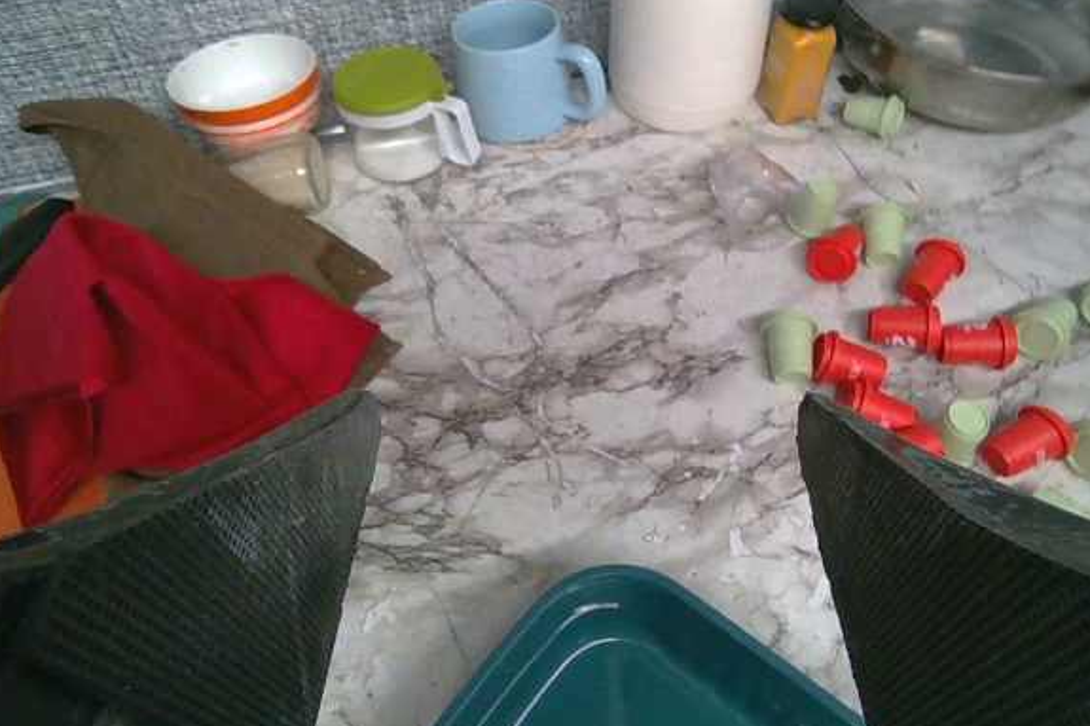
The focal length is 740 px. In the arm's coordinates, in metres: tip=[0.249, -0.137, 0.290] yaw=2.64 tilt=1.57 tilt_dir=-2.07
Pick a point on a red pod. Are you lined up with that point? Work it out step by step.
Red pod: at (1037, 436)
Where the gripper would land if lowered straight down: (575, 712)
Error right in the image ~ 0.270 m
Error up in the image ~ 0.140 m
Image right, in the arm's axes = (cos(yaw), sin(yaw)) = (cos(2.64), sin(2.64)) = (-0.877, 0.481)
Image up, in the arm's axes = (-sin(yaw), cos(yaw)) = (-0.481, -0.877)
Move = error right * image right + error up * image up = 0.270 * (-0.877, 0.481) + 0.140 * (-0.481, -0.877) = (-0.304, 0.007) m
New position = tip + move = (0.249, -0.137) + (-0.304, 0.007) = (-0.055, -0.130) m
Length of the move = sqrt((-0.304)**2 + 0.007**2) = 0.304 m
Lined up (within 0.02 m)? 0.304 >= 0.02, so no
